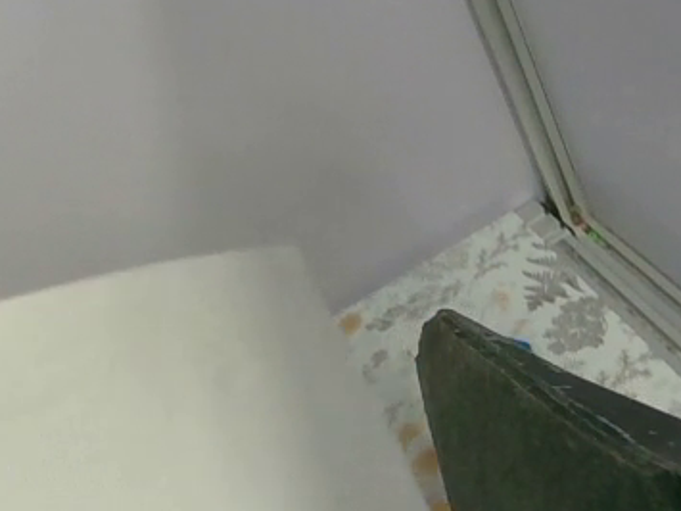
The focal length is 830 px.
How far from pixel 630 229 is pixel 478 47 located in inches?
8.78

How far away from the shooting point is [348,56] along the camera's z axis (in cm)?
78.3

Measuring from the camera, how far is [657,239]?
0.796m

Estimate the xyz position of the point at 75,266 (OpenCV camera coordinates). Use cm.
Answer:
(-26.5, 1.1, 80.0)

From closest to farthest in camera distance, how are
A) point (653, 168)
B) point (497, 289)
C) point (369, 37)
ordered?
1. point (653, 168)
2. point (369, 37)
3. point (497, 289)

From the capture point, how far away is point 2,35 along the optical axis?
2.163ft

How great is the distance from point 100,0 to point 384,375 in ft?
1.459

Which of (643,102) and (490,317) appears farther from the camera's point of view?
(490,317)

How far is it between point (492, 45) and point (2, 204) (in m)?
0.484

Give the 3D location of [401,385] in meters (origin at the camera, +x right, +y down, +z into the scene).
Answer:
(0.054, 0.124, 0.825)

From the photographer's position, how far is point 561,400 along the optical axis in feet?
0.343

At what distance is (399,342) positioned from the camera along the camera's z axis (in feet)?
2.835

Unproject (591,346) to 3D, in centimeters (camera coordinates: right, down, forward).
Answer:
(21.1, 7.8, 77.0)

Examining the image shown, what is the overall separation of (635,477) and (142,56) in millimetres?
689

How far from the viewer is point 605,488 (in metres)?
0.090

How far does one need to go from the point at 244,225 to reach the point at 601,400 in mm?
748

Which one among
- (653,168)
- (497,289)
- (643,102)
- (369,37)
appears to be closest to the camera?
(643,102)

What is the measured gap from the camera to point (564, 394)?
0.107 metres

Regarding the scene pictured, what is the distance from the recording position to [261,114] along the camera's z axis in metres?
0.784

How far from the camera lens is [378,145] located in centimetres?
84.6

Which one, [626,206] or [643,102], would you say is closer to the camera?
[643,102]

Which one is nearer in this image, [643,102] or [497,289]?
[643,102]

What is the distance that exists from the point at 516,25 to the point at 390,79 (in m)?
0.121
